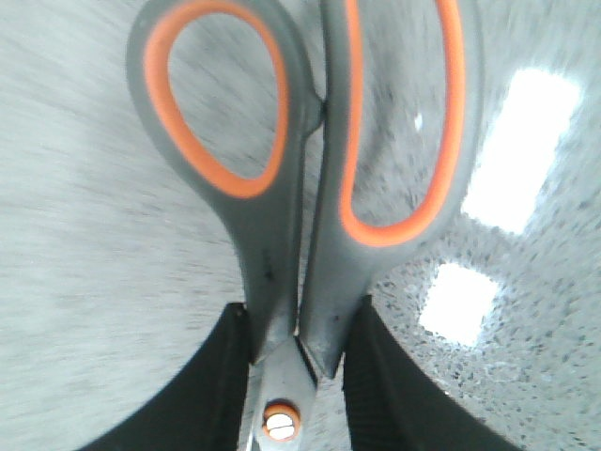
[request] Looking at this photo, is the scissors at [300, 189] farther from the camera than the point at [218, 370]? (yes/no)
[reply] yes
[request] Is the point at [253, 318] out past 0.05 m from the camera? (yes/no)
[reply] yes
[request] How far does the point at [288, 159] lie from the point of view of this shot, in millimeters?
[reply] It's roughly 100 mm from the lens.
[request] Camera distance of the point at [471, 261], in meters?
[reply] Looks like 0.176 m.
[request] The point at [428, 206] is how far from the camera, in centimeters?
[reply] 11.1 cm or so.
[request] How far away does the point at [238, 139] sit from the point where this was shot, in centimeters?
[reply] 18.3 cm.
